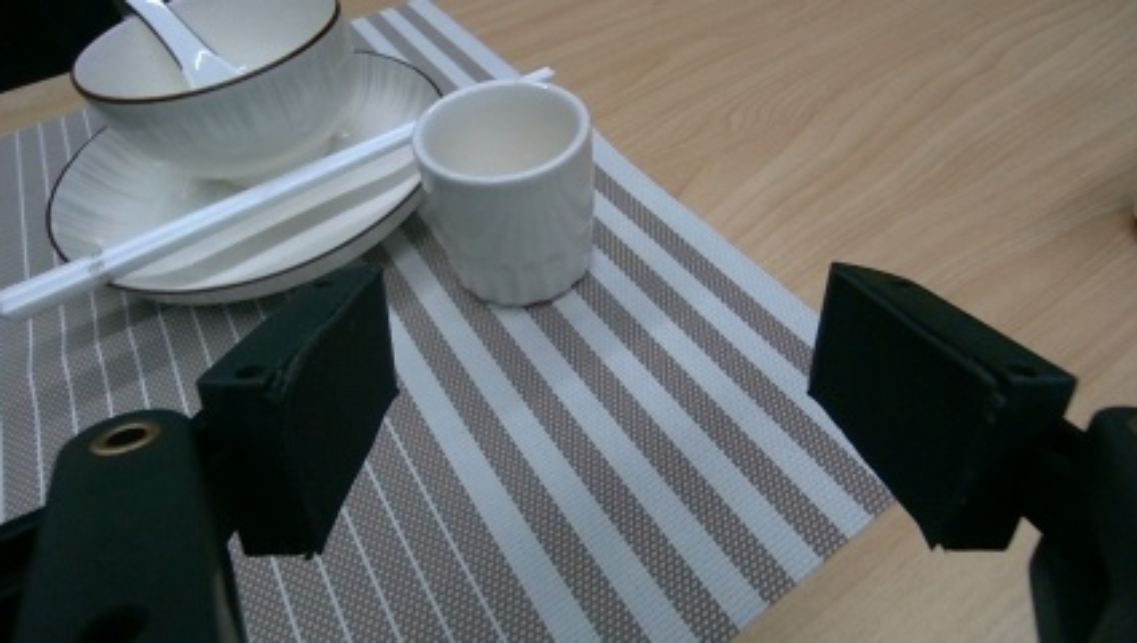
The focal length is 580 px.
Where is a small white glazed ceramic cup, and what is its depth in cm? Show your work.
Location: (502, 137)
Edges: (504, 81), (504, 304)
Size in the image = 304 - 81 = 223 px
Actual size ≈ 8.9 cm
Distance = focal length × actual size / size in the image = 580 × 8.9 / 223 = 23.1 cm
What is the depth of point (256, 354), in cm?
7.5
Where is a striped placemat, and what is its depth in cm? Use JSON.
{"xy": [612, 483], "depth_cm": 19.6}
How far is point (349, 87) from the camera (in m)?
0.28
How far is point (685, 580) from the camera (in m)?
0.18
